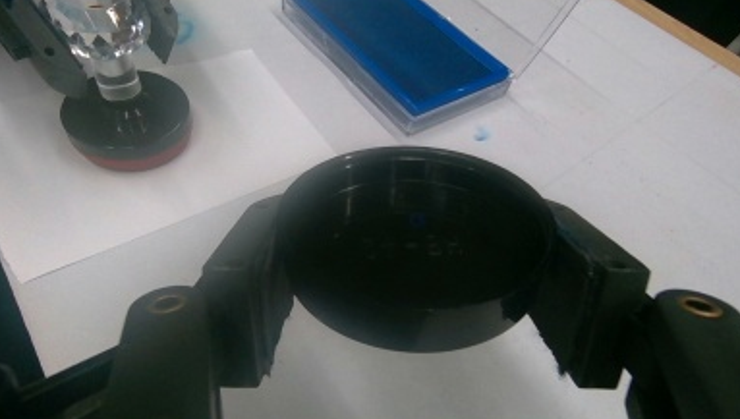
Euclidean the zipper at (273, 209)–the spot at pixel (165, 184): Not in this picture.
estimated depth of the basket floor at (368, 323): Basket floor not found.
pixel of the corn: Not in this picture.
round black cap position in the image: (416, 244)
